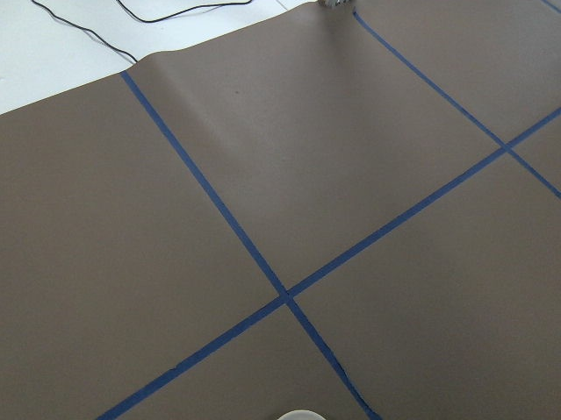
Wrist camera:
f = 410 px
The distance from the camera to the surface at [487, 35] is 29 in.
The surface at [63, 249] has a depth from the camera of 17 in.
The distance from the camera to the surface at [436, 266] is 19 in.
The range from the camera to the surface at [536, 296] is 19 in.
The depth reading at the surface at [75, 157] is 20 in.
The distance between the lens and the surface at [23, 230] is 18 in.
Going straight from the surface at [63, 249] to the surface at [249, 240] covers 8 in.
